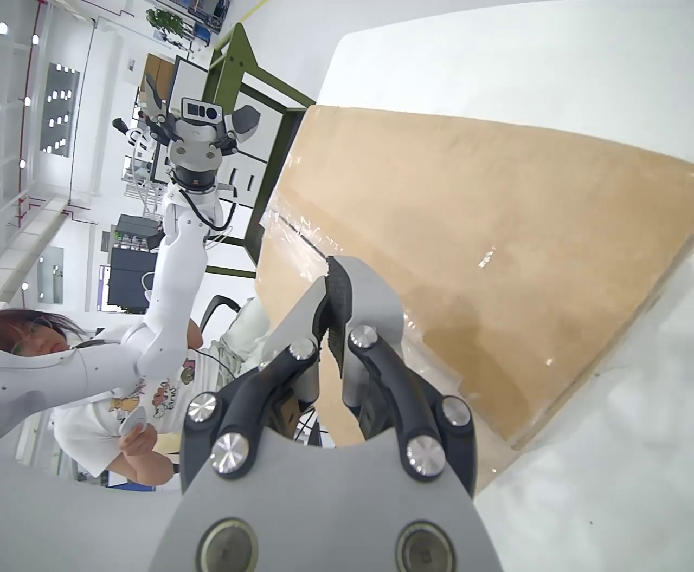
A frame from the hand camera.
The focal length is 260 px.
the spot at pixel (483, 455) distance to camera ... 11.3 cm
the spot at pixel (432, 454) depth value ... 5.4 cm
camera-to-spot at pixel (606, 337) distance ... 8.3 cm
